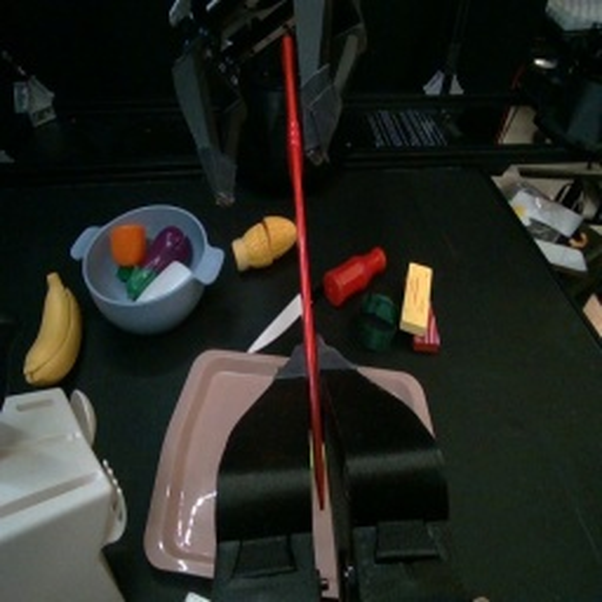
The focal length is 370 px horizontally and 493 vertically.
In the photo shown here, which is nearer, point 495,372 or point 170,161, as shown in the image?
point 495,372

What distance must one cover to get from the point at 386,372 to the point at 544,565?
0.173m

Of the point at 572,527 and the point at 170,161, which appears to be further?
the point at 170,161

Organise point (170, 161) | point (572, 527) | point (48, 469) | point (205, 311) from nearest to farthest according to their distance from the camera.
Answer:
point (48, 469), point (572, 527), point (205, 311), point (170, 161)

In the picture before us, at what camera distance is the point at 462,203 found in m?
0.578

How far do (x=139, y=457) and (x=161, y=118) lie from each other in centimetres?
52.8

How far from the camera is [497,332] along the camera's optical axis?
0.432 meters

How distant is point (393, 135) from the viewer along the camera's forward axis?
67.9cm

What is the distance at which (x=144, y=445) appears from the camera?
0.339 metres

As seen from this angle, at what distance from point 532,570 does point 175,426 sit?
31.1 cm

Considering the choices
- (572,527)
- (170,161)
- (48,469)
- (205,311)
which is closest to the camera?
(48,469)

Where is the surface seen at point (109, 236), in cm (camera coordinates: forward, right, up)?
(42.3, -22.2, 5.8)

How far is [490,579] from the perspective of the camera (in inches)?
11.36

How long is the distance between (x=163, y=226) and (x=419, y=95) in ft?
1.781

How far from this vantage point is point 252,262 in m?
0.459

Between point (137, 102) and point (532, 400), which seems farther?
point (137, 102)

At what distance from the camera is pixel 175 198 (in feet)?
1.831

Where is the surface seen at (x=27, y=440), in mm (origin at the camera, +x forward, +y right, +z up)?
(201, -151, -57)

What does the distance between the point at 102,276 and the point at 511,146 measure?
2.214ft

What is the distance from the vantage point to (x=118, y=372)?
382mm

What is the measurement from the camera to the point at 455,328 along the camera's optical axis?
17.15 inches

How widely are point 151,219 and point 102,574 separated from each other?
12.20 inches

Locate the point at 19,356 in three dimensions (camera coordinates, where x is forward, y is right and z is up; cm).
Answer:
(38.9, -30.1, -4.2)
